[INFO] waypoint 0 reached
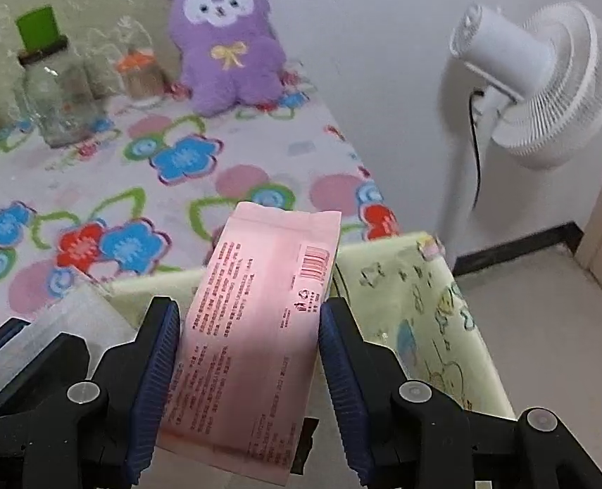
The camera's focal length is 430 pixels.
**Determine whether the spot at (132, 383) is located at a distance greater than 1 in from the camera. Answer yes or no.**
yes

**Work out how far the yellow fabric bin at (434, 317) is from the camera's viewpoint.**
8.0 in

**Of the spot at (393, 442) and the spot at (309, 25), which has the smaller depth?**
the spot at (393, 442)

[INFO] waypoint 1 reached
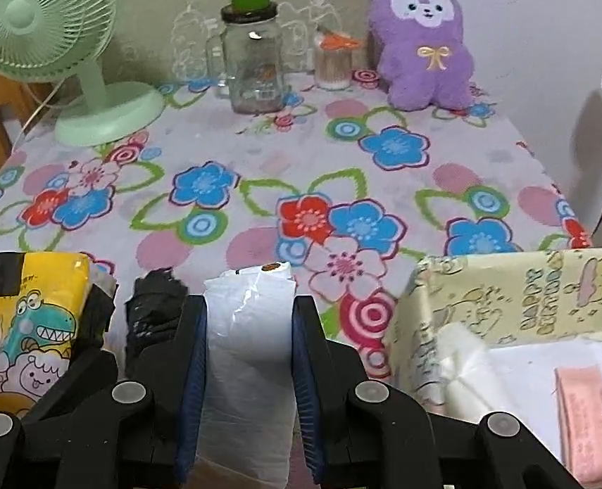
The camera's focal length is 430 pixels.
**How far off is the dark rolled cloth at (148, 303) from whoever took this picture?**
11.1 in

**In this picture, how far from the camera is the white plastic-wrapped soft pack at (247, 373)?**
4.6 in

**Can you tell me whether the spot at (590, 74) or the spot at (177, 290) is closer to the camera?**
the spot at (177, 290)

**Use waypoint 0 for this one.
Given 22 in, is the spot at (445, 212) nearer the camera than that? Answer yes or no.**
no

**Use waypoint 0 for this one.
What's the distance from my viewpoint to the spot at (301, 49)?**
25.4 in

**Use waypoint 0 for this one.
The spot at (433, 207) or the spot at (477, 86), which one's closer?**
the spot at (477, 86)

